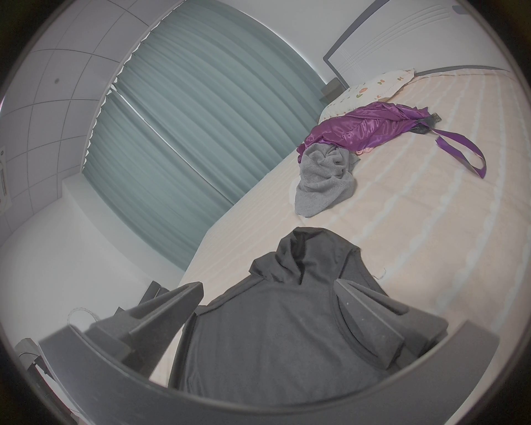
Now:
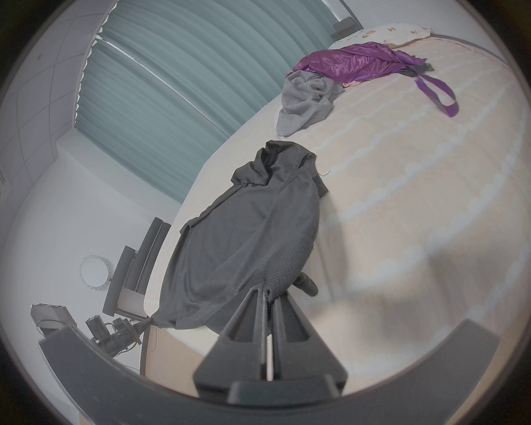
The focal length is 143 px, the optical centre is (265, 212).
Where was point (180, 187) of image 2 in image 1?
[181, 251]
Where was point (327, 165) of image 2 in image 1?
[378, 263]
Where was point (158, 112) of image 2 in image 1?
[164, 176]
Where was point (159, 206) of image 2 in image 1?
[157, 269]
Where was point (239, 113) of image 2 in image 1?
[241, 180]
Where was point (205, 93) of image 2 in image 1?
[209, 161]
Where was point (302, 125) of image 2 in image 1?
[328, 205]
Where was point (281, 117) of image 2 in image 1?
[300, 195]
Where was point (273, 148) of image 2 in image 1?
[300, 236]
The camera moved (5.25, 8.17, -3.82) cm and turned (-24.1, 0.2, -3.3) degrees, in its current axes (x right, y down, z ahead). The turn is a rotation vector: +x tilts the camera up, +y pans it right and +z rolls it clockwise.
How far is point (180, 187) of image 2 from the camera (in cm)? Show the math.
Same point in image 1: (181, 251)
Lens distortion: too large to triangulate
Estimated depth ~ 214.8 cm
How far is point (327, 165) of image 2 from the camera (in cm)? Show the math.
Same point in image 1: (378, 263)
Lens distortion: too large to triangulate
Estimated depth ~ 21.0 cm
